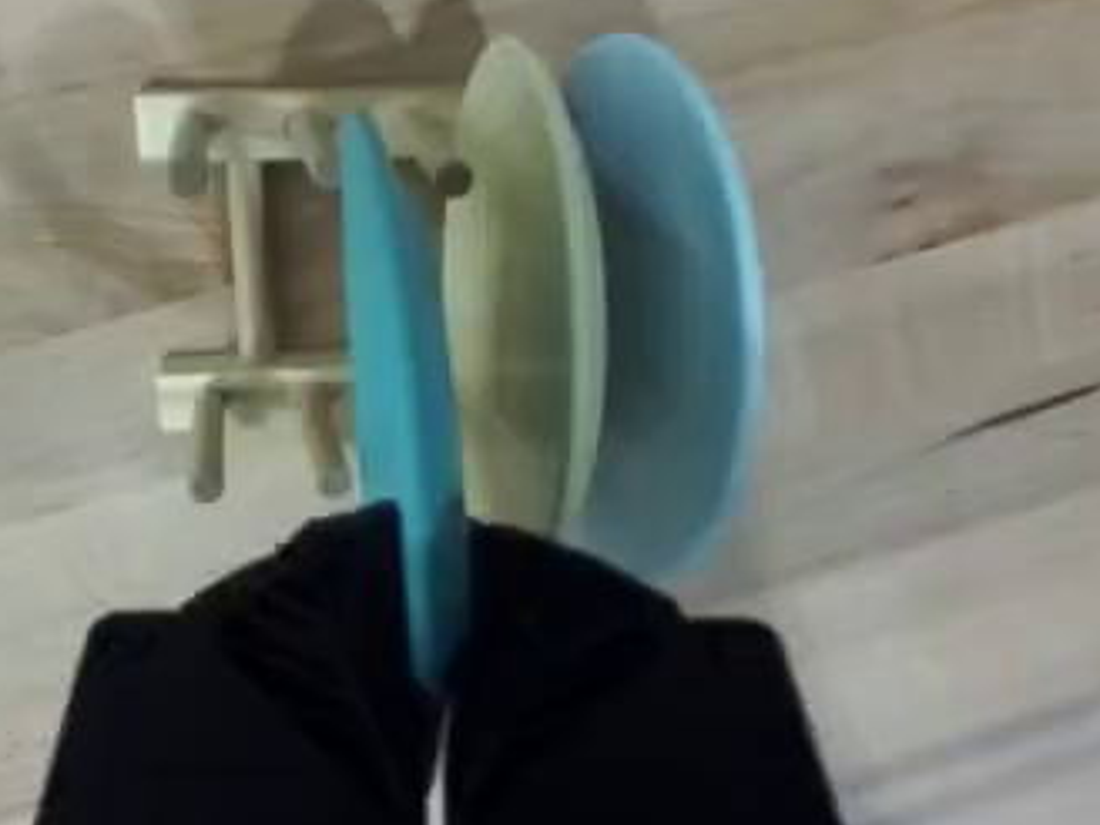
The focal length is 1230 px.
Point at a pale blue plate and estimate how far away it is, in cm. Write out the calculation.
Position in the image: (672, 196)
Edges: (666, 48), (670, 574)
Size in pixels = sqrt((670 - 666)^2 + (574 - 48)^2) = 526 px
Actual size ≈ 10.0 cm
Depth = focal length * actual size / size in pixels = 1230 * 10.0 / 526 = 23.4 cm
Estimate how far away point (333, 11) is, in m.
0.292
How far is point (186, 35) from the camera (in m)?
0.290
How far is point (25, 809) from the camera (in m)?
0.363
